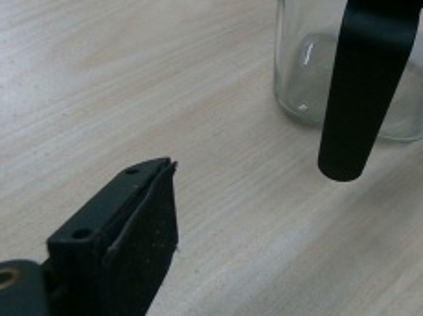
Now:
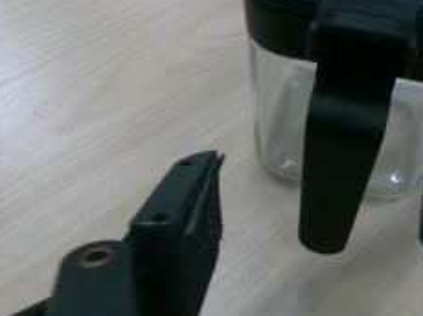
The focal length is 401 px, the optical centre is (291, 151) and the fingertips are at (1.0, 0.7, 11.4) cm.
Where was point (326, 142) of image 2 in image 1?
[355, 57]
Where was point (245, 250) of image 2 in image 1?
[261, 182]
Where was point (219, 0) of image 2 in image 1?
out of view
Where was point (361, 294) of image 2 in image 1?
[370, 225]
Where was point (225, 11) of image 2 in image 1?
out of view
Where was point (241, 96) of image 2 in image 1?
[259, 45]
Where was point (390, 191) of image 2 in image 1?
[402, 135]
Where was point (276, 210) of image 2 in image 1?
[292, 147]
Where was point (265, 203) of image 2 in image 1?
[281, 140]
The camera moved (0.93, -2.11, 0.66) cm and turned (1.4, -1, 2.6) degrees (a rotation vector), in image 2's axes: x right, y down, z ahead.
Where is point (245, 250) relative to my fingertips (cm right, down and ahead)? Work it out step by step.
Same point in image 1: (261, 182)
Lens distortion: small
With the camera's turn undone = (261, 182) rotated by (-1.4, 1, -2.6) degrees = (270, 193)
Parallax in y = 193 − 250 = -57 px
Pixels from centre = 193 − 151 = 42 px
Depth = (focal length × move down − pixels from centre × move ahead) / parallax = (401 × (-2.11) − 42 × 0.66) / (-57) = (-846.11 − 27.72) / (-57) = -873.83 / (-57) = 15.3 cm
Right of the camera = (x − centre x) × depth / focal length = (245 − 291) × 15.3 / 401 = -1.8 cm
Down from the camera = (y − centre y) × depth / focal length = (250 − 151) × 15.3 / 401 = 3.8 cm
From the fingertips = (right, down, depth) − fingertips = (-1.8, 3.8, 15.3) − (1.0, 0.7, 11.4) = (-2.8, 3.1, 3.9) cm
Between the fingers? no
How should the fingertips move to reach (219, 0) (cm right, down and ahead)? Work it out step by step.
Same point in image 1: out of view, so can't triangulate
Estimated depth ≈ 25.1 cm
Right of the camera = (x − centre x) × depth / focal length = (219 − 291) × 25.1 / 401 = -4.5 cm
Down from the camera = (y − centre y) × depth / focal length = (0 − 151) × 25.1 / 401 = -9.5 cm
From the fingertips = (right, down, depth) − fingertips = (-4.5, -9.5, 25.1) − (1.0, 0.7, 11.4) = (-5.5, -10.2, 13.7) cm
Between the fingers? no
